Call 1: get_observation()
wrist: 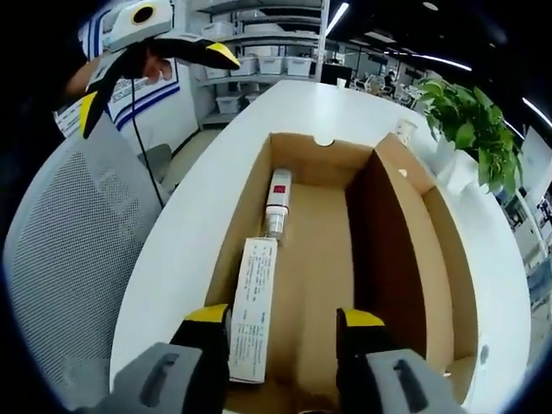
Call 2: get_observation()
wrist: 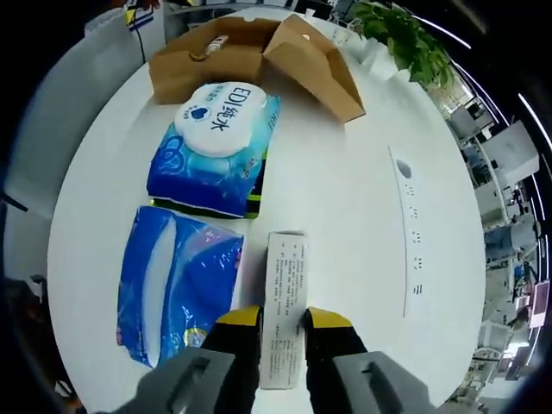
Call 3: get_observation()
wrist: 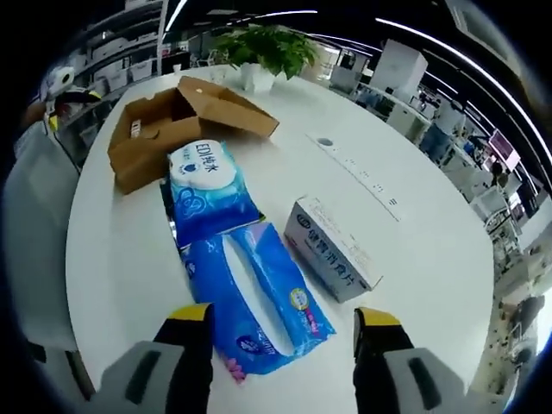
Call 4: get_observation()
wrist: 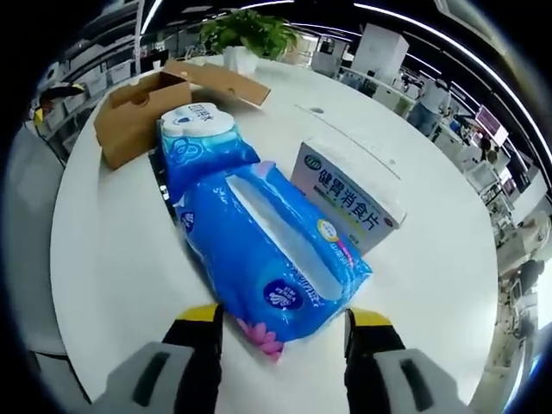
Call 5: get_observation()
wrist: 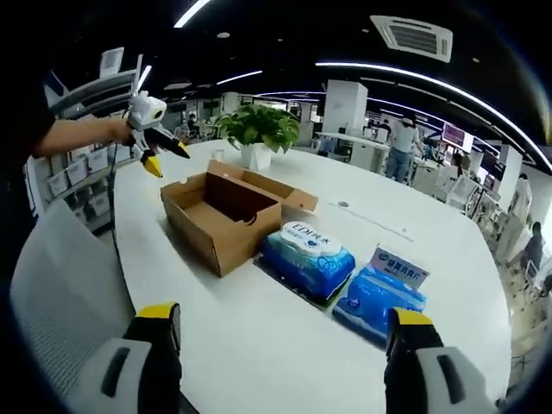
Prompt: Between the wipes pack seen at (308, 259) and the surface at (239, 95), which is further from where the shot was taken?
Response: surface at (239, 95)

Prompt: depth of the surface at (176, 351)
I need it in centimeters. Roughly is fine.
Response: 6

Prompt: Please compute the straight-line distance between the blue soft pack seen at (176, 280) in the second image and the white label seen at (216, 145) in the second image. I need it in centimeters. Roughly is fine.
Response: 10

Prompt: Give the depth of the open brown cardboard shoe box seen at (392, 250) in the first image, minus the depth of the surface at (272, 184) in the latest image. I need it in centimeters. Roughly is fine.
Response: -39

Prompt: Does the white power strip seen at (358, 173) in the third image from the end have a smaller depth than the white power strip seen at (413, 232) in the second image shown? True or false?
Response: false

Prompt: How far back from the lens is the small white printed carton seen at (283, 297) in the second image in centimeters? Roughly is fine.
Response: 11

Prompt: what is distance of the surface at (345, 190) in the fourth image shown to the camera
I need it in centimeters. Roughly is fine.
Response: 15

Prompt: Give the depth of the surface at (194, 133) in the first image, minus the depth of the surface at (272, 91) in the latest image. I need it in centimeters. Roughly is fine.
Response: -328

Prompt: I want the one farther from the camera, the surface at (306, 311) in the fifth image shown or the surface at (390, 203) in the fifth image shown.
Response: surface at (390, 203) in the fifth image shown

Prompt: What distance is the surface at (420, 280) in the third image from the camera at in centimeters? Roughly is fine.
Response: 23

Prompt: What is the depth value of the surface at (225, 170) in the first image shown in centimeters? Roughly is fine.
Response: 31

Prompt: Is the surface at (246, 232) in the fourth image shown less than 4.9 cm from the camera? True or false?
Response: false

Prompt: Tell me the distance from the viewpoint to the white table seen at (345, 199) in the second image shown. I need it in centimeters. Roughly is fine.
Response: 22

